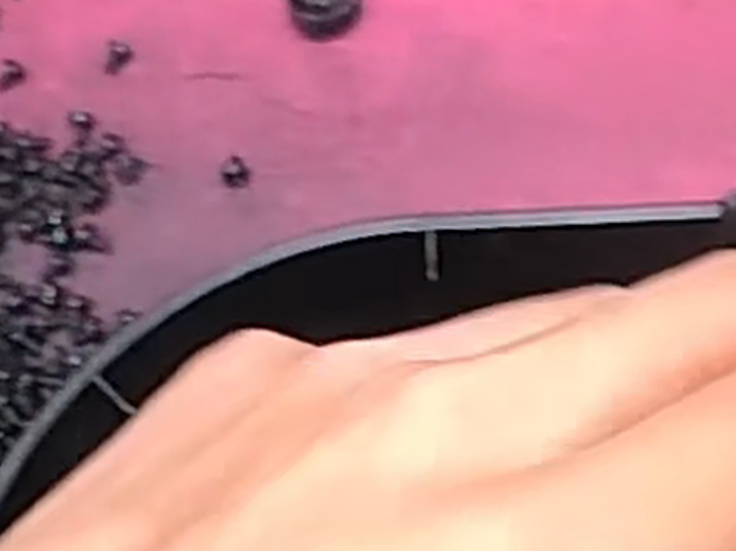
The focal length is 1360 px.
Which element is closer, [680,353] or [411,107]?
[680,353]

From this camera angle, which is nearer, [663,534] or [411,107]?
[663,534]

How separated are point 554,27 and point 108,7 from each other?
9.1 cm

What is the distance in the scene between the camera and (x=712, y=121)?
260 millimetres

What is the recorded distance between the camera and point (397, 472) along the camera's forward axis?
147 millimetres

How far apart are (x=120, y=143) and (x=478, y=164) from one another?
2.74 inches

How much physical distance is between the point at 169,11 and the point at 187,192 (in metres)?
0.04

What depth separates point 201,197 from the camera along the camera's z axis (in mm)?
261

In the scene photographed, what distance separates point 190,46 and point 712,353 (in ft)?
0.48

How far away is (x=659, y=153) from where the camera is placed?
0.26 metres

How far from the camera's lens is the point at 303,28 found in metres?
0.27

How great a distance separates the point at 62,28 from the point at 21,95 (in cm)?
1.7

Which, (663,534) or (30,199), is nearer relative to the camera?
(663,534)

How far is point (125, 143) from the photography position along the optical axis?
0.27 metres

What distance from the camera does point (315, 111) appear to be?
0.27 metres

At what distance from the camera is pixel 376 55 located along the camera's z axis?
0.883ft

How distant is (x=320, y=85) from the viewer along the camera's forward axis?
0.880 ft

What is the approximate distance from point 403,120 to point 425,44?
0.02 m

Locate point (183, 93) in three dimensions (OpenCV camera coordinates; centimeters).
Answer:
(-3.6, -3.6, 27.0)

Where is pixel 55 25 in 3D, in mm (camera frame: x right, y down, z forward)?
(-64, -51, 279)

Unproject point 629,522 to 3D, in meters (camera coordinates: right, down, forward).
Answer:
(0.027, 0.026, 0.141)
